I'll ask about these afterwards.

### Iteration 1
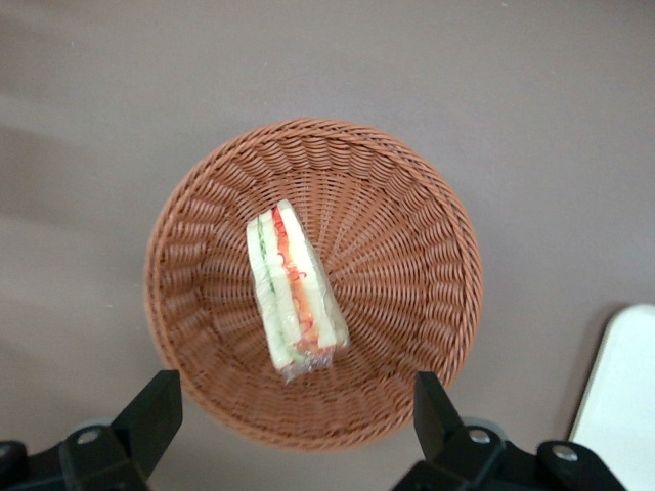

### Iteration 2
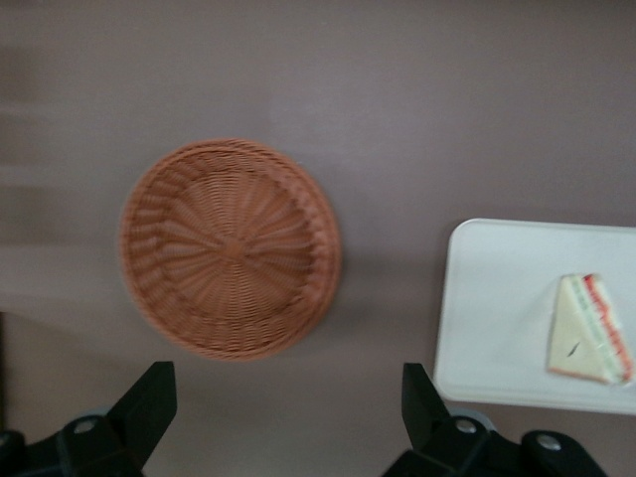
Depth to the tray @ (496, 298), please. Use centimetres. Around 54.0 centimeters.
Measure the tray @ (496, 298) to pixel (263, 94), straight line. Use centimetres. approx 42.7 centimeters
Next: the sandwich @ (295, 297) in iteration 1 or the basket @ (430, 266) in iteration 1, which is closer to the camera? Should be the sandwich.
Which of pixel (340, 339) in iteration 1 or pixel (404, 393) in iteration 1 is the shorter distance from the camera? The closer one is pixel (340, 339) in iteration 1.
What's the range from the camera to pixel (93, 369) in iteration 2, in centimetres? The depth is 59.7 centimeters.
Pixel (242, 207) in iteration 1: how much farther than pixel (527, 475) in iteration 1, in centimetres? By about 28.0 centimeters.
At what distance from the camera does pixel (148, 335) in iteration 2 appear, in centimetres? 58.3 centimeters, roughly.
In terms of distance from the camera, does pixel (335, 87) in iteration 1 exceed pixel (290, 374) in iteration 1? Yes.
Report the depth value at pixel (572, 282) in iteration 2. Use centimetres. Pixel (572, 282) in iteration 2 sits about 52.6 centimeters away.
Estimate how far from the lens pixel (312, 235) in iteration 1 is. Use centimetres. It's about 37.8 centimeters away.
